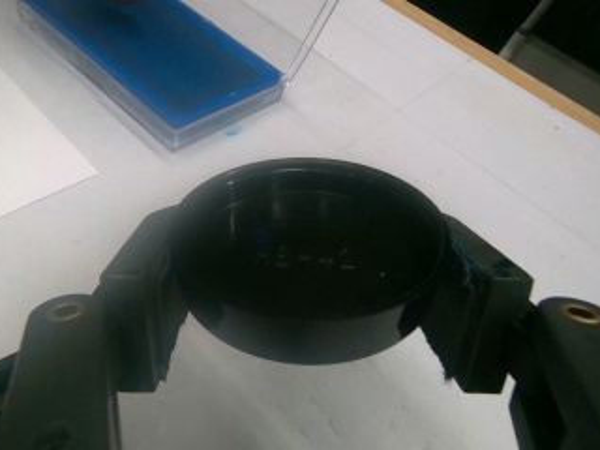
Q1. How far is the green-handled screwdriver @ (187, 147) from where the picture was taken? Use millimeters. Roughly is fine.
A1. Not visible

